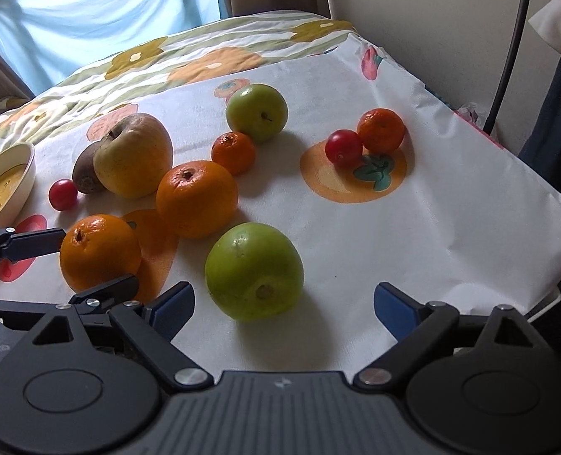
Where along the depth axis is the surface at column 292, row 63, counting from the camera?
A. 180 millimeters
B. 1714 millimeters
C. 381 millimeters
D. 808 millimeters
C.
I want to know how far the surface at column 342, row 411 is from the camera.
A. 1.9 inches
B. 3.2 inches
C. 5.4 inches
A.
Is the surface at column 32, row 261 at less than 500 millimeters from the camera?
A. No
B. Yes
B.
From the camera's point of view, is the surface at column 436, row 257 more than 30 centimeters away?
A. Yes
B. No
B.
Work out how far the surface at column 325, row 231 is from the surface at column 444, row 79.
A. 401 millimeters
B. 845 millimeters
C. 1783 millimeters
B.
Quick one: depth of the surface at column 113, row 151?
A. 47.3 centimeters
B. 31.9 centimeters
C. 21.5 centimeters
C.
